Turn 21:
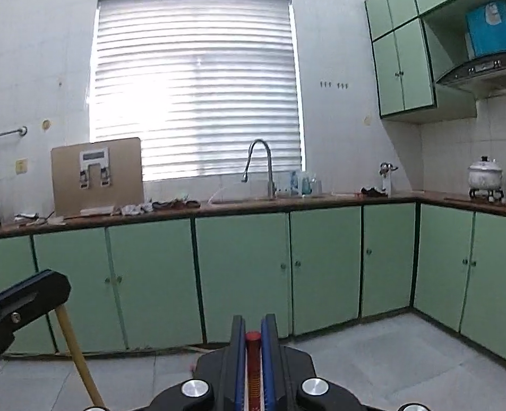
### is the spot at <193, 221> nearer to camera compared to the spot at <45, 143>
Yes.

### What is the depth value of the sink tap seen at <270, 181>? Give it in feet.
6.8 feet.

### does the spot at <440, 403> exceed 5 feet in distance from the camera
No.

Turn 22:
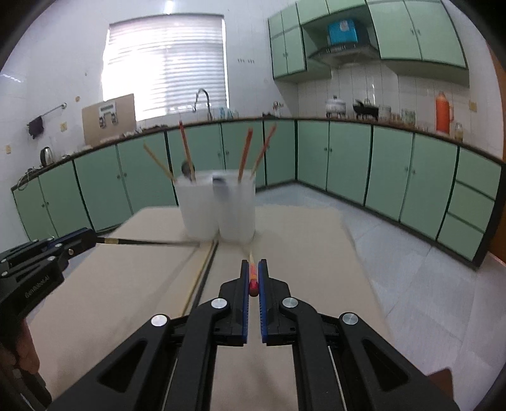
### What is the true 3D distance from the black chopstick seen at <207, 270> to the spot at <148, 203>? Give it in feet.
4.9 feet.

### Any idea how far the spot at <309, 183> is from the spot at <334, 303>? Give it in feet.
6.5 feet.

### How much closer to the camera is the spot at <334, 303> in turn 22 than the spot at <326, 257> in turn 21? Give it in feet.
4.9 feet.

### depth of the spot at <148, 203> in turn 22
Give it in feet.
5.0 feet.

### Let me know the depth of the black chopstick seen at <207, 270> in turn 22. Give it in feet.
1.0 feet.

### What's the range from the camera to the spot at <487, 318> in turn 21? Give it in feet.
4.2 feet.

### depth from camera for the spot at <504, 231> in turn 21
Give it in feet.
4.0 feet.

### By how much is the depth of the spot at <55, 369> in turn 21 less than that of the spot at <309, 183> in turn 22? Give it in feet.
2.3 feet.

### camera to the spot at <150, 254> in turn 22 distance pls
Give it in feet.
1.1 feet.

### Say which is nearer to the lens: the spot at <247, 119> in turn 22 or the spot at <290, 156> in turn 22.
The spot at <247, 119> in turn 22.

